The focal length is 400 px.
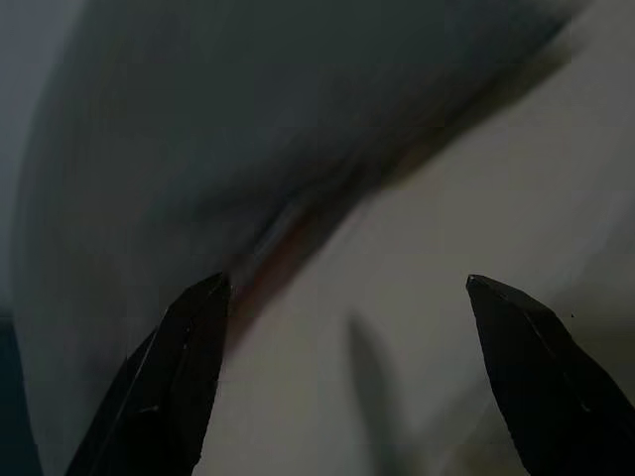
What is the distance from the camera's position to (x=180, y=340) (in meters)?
0.077

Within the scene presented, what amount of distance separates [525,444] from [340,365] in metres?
0.101

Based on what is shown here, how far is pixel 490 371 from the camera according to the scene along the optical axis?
0.323ft

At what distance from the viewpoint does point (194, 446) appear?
8.0 centimetres

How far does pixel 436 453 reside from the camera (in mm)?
143

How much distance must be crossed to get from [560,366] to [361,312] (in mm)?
116

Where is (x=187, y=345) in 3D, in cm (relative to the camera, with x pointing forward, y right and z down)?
(7.6, -2.5, 2.1)

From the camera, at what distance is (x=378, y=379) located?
165mm

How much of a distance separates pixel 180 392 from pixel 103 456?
0.015 metres

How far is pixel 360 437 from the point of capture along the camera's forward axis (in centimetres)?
15.9

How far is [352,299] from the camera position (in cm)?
19.0

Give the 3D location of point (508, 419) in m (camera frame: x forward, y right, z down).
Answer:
(0.089, 0.043, 0.041)

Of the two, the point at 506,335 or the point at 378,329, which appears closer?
the point at 506,335

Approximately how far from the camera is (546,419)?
0.248 feet

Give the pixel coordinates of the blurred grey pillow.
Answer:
(228,139)

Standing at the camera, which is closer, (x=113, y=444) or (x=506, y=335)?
(x=113, y=444)

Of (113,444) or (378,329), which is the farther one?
(378,329)
